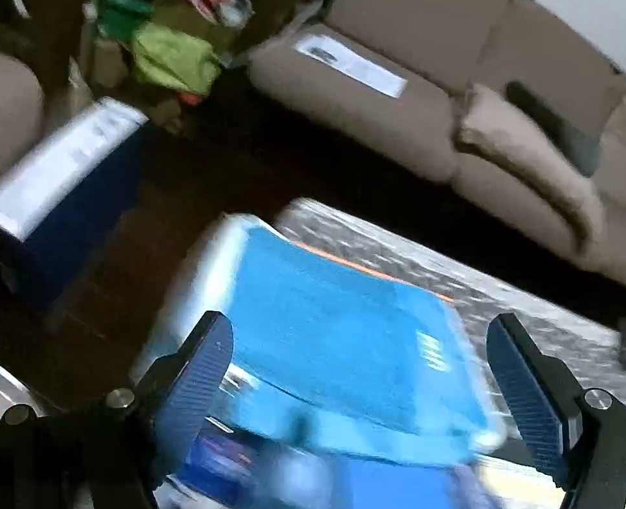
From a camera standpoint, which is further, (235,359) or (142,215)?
(142,215)

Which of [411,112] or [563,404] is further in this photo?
[411,112]

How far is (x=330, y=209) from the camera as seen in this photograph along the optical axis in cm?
56.1

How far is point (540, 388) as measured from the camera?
0.074m

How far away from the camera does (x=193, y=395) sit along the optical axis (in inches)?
3.51

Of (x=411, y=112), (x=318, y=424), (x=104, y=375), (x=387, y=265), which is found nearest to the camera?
(x=318, y=424)

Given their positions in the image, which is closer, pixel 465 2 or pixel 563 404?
pixel 563 404

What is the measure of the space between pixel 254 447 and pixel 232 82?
40.59 inches

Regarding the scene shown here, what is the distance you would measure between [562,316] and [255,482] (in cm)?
63.2

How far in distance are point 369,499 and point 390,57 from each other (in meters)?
1.412

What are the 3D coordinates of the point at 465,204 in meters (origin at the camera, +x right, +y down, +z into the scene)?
(0.417, -0.133, 1.030)

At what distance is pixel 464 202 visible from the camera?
1.025 m

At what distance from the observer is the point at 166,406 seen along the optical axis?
0.076 meters

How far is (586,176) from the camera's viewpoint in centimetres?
95.3

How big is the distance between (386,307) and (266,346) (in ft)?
0.377

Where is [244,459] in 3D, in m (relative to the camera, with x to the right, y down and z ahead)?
(-0.041, 0.116, 0.203)

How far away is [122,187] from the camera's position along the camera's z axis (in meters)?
0.803

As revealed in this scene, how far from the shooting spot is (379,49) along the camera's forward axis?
1288 millimetres

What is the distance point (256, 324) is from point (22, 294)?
0.580 m

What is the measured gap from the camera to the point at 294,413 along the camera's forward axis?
0.638 ft

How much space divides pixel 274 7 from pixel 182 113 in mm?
435

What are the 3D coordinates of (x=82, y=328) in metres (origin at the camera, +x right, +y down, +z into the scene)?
(-0.460, 0.156, 0.687)

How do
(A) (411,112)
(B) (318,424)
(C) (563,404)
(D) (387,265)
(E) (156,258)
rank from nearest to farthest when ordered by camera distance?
(C) (563,404)
(B) (318,424)
(D) (387,265)
(E) (156,258)
(A) (411,112)
